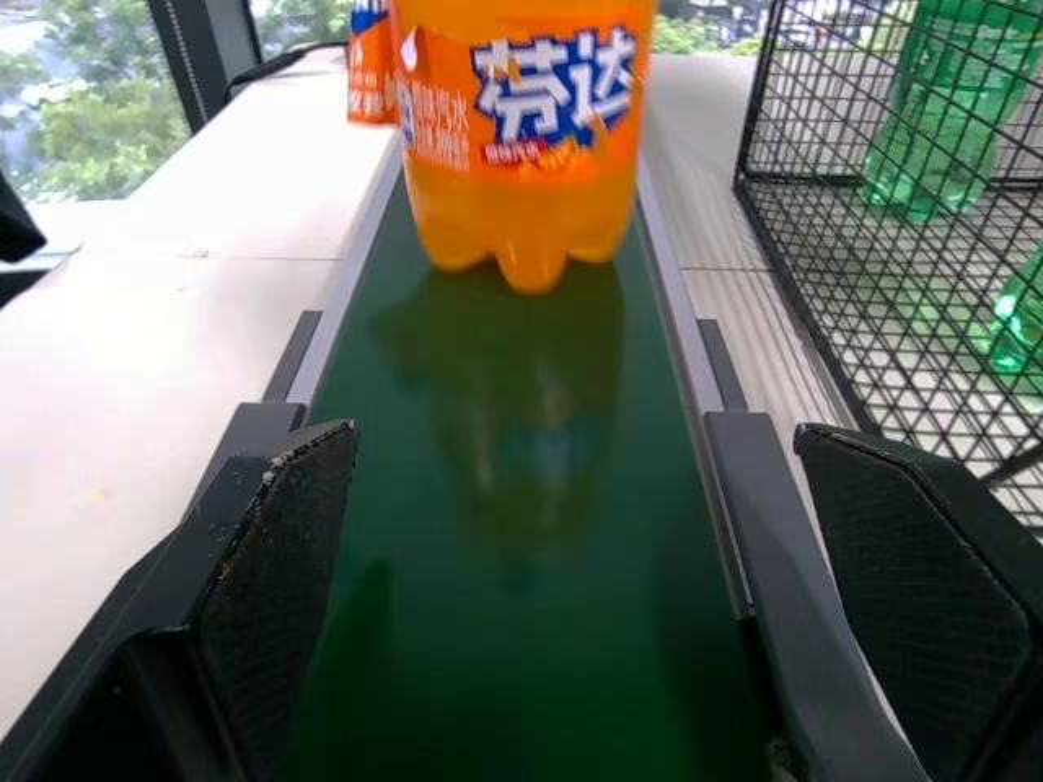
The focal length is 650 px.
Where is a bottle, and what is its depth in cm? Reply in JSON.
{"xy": [519, 90], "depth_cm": 14.5}
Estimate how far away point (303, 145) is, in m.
0.43
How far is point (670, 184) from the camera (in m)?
0.39
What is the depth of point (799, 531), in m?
0.12
